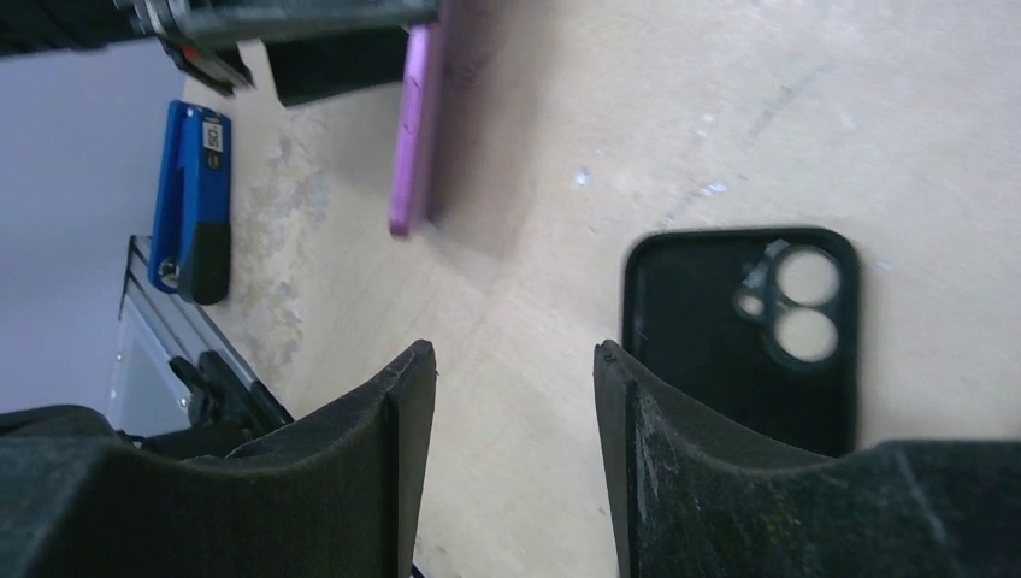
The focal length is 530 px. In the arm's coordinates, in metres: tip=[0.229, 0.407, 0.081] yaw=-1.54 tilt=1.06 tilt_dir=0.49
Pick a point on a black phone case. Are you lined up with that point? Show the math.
Black phone case: at (703, 343)
Going straight down, the gripper lands at: (627, 337)
Offset right in the picture ~ 0.030 m
Offset up in the picture ~ -0.002 m
Picture right, in the arm's axes = (cos(yaw), sin(yaw)) = (cos(-1.54), sin(-1.54)) = (0.031, -1.000)
Picture up, in the arm's axes = (-sin(yaw), cos(yaw)) = (1.000, 0.031)
Move = offset right * picture right + offset up * picture up = 0.030 * (0.031, -1.000) + (-0.002) * (1.000, 0.031) = (-0.001, -0.030) m
Target = tip + move = (0.229, 0.407) + (-0.001, -0.030) = (0.228, 0.377) m
Length of the move = sqrt((-0.001)**2 + (-0.030)**2) = 0.030 m
Lined up (within 0.02 m)? 0.030 >= 0.02, so no
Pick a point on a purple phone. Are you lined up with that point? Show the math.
Purple phone: at (426, 36)
Going straight down, the gripper lands at: (627, 337)
Offset right in the picture ~ -0.047 m
Offset up in the picture ~ 0.107 m
Picture right, in the arm's axes = (cos(yaw), sin(yaw)) = (cos(-1.54), sin(-1.54)) = (0.031, -1.000)
Picture up, in the arm's axes = (-sin(yaw), cos(yaw)) = (1.000, 0.031)
Move = offset right * picture right + offset up * picture up = -0.047 * (0.031, -1.000) + 0.107 * (1.000, 0.031) = (0.106, 0.050) m
Target = tip + move = (0.229, 0.407) + (0.106, 0.050) = (0.335, 0.457) m
Length of the move = sqrt(0.106**2 + 0.050**2) = 0.117 m
Lined up (within 0.02 m)? 0.117 >= 0.02, so no
